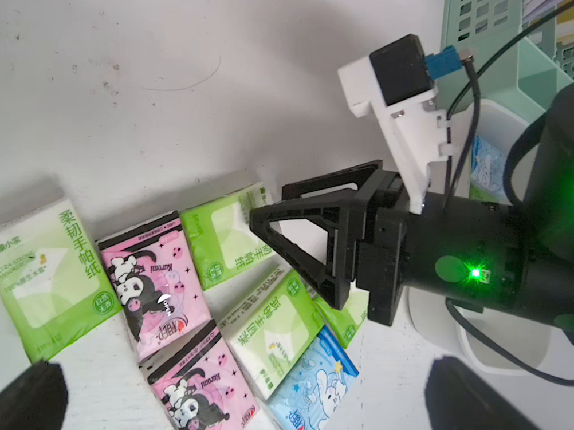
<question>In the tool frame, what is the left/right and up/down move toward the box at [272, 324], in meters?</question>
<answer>0.018 m to the right / 0.140 m down</answer>
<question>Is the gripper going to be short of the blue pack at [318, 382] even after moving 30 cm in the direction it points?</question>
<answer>no</answer>
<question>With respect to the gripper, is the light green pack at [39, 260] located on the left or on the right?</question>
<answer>left</answer>
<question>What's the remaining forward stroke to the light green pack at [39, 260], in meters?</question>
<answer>~0.106 m</answer>
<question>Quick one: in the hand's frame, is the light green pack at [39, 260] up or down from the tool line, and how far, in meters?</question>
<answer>0.056 m down</answer>
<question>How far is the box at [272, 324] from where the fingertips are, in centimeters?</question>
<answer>~19.7 cm</answer>
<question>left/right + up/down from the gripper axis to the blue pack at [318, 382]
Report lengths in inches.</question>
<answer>2.1 in to the right / 7.4 in down</answer>
